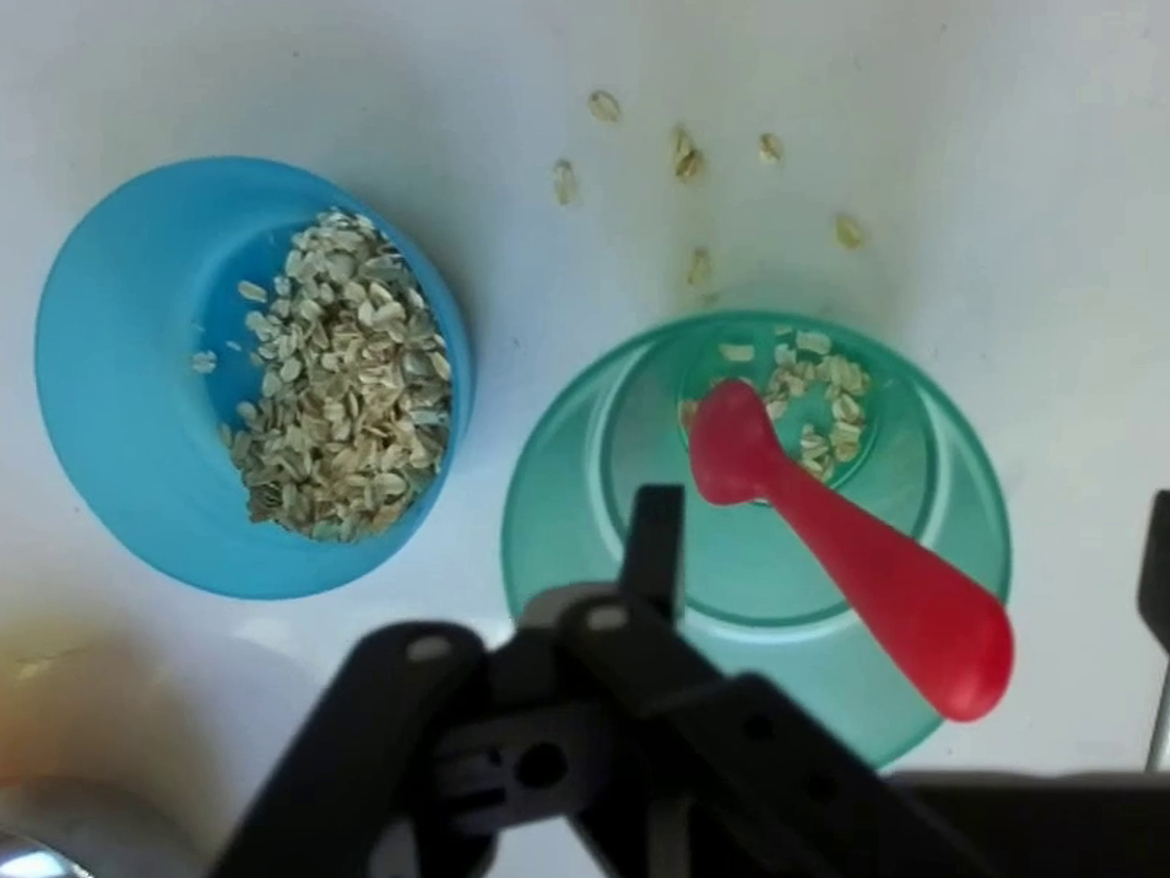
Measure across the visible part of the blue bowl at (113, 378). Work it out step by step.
True size ~ 11.7 cm
Opposite edges: (125, 547), (368, 208)
Size in pixels = sqrt((368 - 125)**2 + (547 - 208)**2) = 417 px
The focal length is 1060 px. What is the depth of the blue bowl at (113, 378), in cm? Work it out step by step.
Distance = focal length * true size / size in pixels = 1060 * 11.7 / 417 = 29.7 cm
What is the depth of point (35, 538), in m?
0.35
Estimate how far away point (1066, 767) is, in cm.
34.1
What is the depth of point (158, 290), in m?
0.31
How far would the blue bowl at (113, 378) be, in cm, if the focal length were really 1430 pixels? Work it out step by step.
Distance = focal length * true size / size in pixels = 1430 * 11.7 / 417 = 40.1 cm
